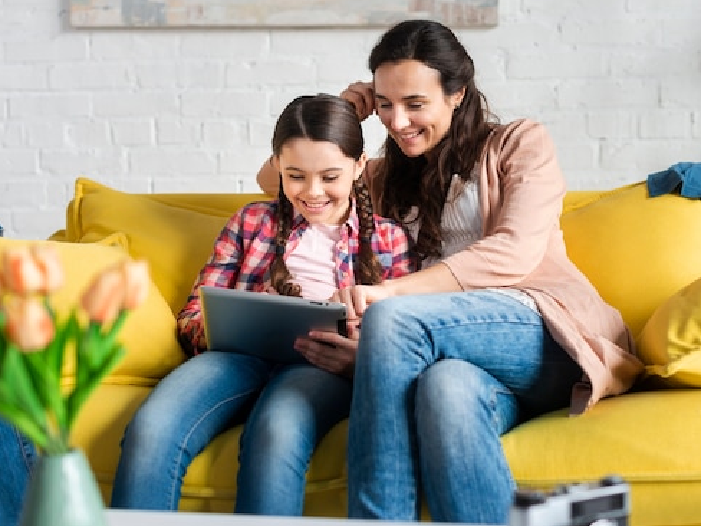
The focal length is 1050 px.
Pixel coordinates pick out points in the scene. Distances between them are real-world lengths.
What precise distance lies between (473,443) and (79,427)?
2.30ft

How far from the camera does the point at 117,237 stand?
89.6 inches

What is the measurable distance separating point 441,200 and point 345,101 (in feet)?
0.91

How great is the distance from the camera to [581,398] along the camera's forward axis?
69.3 inches

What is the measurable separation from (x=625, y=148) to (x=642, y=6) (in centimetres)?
39

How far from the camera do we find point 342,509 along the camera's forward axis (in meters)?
1.73

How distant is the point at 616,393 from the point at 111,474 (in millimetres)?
895

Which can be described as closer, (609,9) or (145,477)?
(145,477)

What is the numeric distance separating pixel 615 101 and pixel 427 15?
57cm

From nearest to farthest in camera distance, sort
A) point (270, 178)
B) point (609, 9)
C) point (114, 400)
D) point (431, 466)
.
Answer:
1. point (431, 466)
2. point (114, 400)
3. point (270, 178)
4. point (609, 9)

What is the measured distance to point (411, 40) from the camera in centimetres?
207

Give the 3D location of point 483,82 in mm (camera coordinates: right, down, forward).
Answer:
(368, -500, 2930)

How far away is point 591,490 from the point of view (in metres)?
0.99

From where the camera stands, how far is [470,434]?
1.57 metres

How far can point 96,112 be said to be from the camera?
3005mm

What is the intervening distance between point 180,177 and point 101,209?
2.10 feet

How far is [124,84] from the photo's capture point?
299 cm

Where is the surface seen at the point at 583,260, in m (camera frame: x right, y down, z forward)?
(0.48, 0.00, 2.20)

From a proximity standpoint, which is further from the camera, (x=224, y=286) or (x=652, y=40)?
(x=652, y=40)

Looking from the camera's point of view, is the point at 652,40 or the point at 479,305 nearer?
the point at 479,305

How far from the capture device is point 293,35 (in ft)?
9.64

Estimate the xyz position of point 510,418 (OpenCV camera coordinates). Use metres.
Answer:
(0.27, 0.26, 1.78)

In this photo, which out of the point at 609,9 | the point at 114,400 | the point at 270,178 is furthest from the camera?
the point at 609,9
